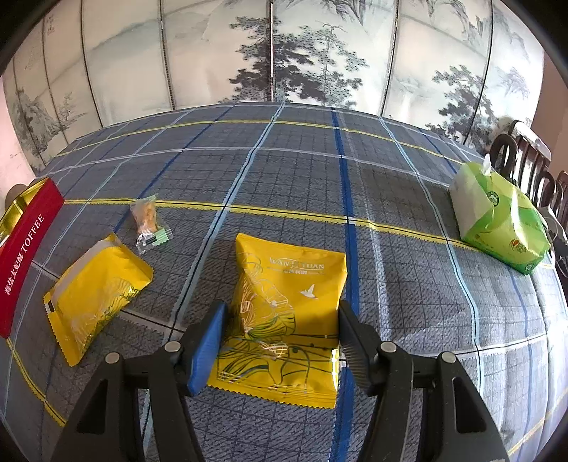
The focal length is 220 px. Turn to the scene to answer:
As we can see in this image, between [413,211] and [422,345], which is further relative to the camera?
[413,211]

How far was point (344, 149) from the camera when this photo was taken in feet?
0.830

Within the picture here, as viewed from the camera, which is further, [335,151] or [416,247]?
[335,151]

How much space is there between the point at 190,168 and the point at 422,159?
12.77 inches

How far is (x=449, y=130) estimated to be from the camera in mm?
705

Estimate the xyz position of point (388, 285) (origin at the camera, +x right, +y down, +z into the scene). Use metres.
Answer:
(0.073, 0.027, 0.134)

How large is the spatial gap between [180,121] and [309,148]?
0.895 ft

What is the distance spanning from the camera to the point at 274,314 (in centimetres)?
10.2

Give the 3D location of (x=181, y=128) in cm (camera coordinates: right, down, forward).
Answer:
(-17.5, -20.8, 31.8)

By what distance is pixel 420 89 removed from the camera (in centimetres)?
61.5

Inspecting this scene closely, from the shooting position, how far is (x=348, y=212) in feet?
0.582

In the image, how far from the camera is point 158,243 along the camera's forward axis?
0.495ft

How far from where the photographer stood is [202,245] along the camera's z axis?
0.505 ft

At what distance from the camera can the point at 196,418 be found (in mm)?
81

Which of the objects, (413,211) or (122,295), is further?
(413,211)

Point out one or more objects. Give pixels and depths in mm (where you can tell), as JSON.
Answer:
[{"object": "green tissue pack", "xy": [501, 217]}, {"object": "yellow pouch", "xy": [288, 313], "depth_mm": 102}, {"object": "small clear snack packet", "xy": [147, 222]}]

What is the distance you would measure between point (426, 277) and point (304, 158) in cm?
17.7

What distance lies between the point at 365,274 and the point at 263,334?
8.0 cm
